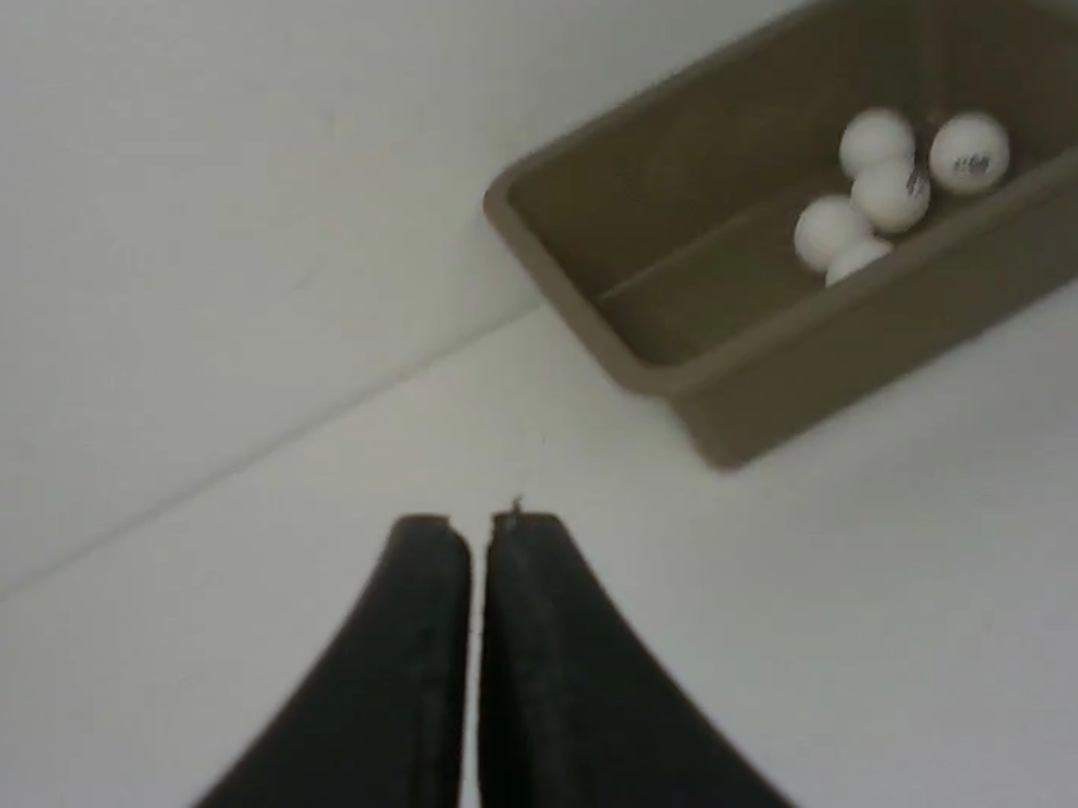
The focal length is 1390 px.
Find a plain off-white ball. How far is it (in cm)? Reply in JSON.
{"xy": [875, 142], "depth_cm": 76.4}
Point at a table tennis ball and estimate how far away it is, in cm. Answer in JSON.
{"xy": [970, 142], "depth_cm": 73.3}
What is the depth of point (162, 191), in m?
0.718
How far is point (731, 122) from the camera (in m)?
0.785
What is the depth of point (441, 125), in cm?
75.4
